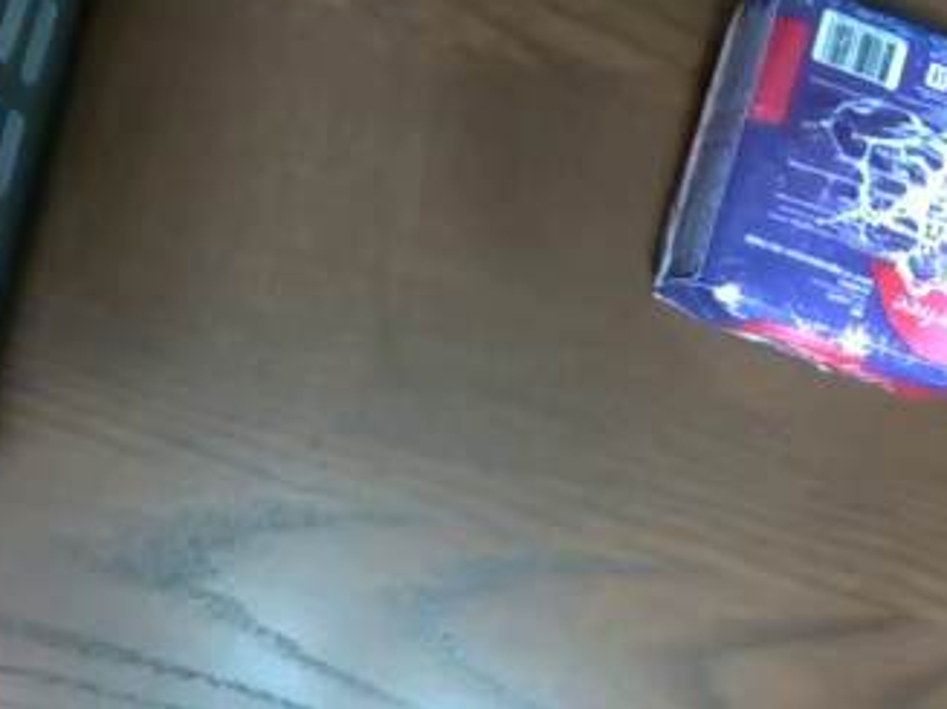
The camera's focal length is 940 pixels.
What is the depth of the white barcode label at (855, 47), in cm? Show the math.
Physical size ≈ 3.3 cm
Endpoints: (816, 32), (903, 65)
Size in pixels = √((903 − 816)² + (65 − 32)²) = 93 px
Distance = focal length × physical size ÷ size in pixels = 940 × 3.3 ÷ 93 = 33.4 cm
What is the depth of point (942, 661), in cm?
41.1
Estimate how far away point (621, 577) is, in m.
0.38
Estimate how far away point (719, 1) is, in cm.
37.4
